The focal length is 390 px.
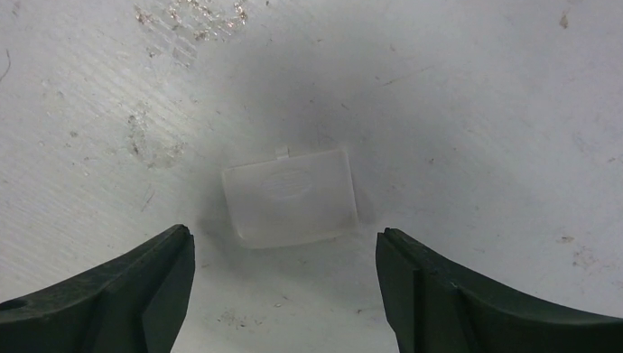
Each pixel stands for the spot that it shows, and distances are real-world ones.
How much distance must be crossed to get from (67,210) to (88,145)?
0.03 metres

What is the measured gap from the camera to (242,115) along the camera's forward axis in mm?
144

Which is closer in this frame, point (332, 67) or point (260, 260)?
point (332, 67)

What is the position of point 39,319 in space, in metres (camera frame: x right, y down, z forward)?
(-0.043, 0.023, 0.059)

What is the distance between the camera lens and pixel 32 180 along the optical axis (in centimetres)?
14.9

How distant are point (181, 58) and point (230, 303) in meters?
0.10

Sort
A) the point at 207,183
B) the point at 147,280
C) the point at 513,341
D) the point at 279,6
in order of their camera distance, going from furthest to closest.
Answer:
the point at 207,183 → the point at 279,6 → the point at 147,280 → the point at 513,341

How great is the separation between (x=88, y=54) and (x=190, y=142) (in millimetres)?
46

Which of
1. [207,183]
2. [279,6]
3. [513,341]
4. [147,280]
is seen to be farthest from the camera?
[207,183]

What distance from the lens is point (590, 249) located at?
169 mm

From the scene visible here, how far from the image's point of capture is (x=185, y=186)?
5.99 inches

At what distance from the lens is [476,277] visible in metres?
0.10

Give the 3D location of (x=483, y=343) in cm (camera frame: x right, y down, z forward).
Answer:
(3.2, 3.1, 7.2)

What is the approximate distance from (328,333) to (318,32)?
129mm

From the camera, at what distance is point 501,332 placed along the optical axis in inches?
2.62

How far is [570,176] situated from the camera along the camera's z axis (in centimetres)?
15.7

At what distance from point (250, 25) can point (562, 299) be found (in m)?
0.17

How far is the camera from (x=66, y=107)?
140 millimetres

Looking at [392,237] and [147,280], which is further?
[392,237]

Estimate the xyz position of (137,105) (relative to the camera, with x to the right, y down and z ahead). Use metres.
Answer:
(-0.064, -0.026, 0.141)

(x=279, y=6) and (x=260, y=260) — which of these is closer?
(x=279, y=6)

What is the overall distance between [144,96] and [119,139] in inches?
0.78

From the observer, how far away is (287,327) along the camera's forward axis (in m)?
0.18
